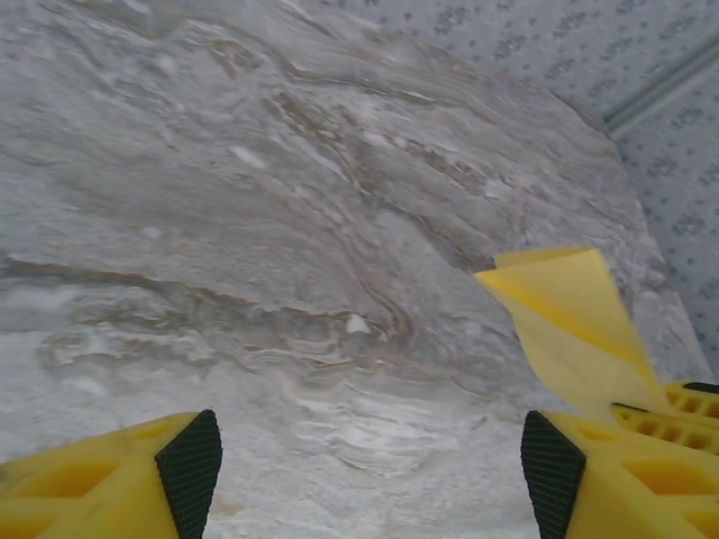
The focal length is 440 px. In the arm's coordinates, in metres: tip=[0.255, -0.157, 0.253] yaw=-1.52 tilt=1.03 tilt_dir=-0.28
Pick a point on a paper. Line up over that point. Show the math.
Paper: pixel (580, 339)
Going straight down, the gripper lands at: (191, 481)
Error right in the image ≈ 0.157 m
Error up in the image ≈ 0.065 m
Image right, in the arm's axes = (cos(yaw), sin(yaw)) = (cos(-1.52), sin(-1.52)) = (0.051, -0.999)
Image up, in the arm's axes = (-sin(yaw), cos(yaw)) = (0.999, 0.051)
Move = error right * image right + error up * image up = 0.157 * (0.051, -0.999) + 0.065 * (0.999, 0.051) = (0.073, -0.154) m
Target = tip + move = (0.255, -0.157) + (0.073, -0.154) = (0.328, -0.311) m
Length of the move = sqrt(0.073^2 + (-0.154)^2) = 0.170 m
Lined up to begin with (within 0.02 m)? 0.170 >= 0.02, so no
